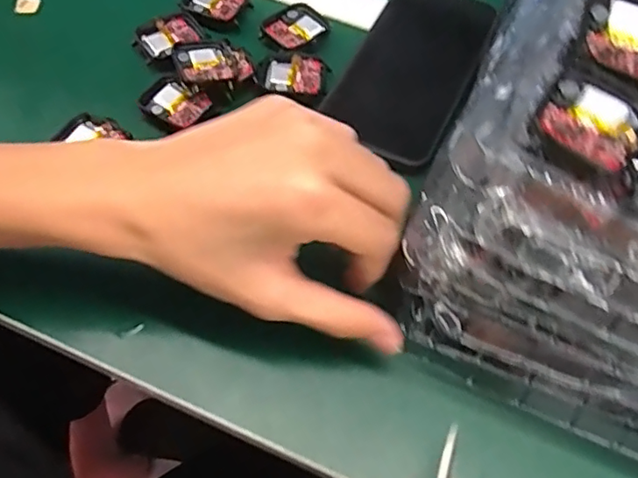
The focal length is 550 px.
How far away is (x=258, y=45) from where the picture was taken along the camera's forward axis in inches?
15.96

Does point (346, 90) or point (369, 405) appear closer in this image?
point (369, 405)

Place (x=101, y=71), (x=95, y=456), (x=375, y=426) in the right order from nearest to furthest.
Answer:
(x=375, y=426)
(x=101, y=71)
(x=95, y=456)

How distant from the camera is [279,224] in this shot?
0.733 feet

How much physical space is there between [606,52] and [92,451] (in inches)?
26.64

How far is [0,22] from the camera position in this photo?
1.379ft

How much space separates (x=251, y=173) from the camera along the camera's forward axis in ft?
0.742

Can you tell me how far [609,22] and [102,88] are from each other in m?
0.374

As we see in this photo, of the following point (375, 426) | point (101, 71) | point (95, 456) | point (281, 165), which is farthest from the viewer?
point (95, 456)

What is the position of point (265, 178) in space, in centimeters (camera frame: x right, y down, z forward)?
(-2.2, -2.3, 22.3)

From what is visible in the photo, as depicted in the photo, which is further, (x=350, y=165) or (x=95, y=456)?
(x=95, y=456)

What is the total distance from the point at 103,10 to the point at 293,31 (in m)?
0.155

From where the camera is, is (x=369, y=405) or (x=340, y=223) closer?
(x=340, y=223)

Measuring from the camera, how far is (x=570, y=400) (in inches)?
10.40

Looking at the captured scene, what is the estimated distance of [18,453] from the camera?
1.403 feet

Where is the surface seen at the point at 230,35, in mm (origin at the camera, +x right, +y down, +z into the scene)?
(-63, -141, 404)

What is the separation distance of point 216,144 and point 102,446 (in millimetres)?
583

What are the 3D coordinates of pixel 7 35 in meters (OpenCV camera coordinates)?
(-0.233, -0.150, 0.429)

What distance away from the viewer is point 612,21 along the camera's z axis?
0.234m

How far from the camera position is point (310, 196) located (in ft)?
0.708

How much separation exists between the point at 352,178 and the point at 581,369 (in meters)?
0.132

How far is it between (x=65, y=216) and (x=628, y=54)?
239mm

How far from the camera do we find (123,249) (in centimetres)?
24.7
